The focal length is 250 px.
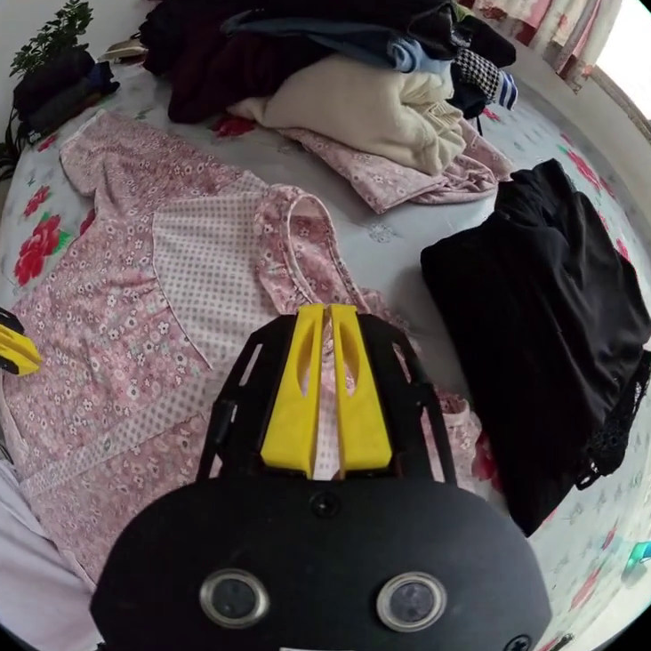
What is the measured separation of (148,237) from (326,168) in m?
0.26

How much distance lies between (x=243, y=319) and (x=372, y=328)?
166 millimetres

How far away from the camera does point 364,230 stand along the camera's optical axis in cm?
28.4

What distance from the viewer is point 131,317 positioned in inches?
8.54

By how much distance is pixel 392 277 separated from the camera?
10.72 inches

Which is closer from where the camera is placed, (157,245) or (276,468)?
(276,468)

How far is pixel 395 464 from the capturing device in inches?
2.38

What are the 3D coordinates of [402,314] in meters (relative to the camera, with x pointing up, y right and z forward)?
(0.011, 0.082, 0.258)

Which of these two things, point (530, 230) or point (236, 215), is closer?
point (530, 230)

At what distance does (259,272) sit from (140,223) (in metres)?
0.18

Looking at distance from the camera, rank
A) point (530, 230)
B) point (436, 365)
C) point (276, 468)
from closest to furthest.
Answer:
1. point (276, 468)
2. point (530, 230)
3. point (436, 365)

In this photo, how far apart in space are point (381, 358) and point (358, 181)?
0.26 metres

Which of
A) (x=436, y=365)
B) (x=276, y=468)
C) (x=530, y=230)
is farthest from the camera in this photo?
(x=436, y=365)

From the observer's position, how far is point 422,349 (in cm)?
25.1

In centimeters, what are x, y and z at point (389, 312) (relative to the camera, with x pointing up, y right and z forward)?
(1.3, 6.6, 25.2)

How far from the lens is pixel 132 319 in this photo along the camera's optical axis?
8.53 inches

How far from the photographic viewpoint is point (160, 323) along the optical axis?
0.726 ft

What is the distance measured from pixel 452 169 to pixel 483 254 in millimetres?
176

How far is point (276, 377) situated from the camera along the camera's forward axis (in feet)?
0.27

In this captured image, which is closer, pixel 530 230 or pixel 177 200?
pixel 530 230

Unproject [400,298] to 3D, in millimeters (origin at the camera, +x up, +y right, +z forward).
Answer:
(29, 83, 265)

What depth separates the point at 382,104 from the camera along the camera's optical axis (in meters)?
0.22

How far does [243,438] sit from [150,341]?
0.710 ft
